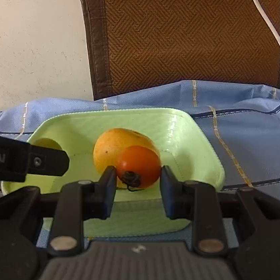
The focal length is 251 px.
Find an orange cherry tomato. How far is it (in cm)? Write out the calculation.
Position in the image: (140, 166)
Edges: (133, 188), (143, 147)
Size in the image = sqrt((143 - 133)^2 + (188 - 147)^2) = 42 px
True size: about 2.4 cm
Distance from the camera = focal length * true size / size in the image = 251 * 2.4 / 42 = 14.3 cm
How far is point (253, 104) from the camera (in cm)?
39.2
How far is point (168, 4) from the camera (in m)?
0.378
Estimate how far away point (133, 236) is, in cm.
18.0
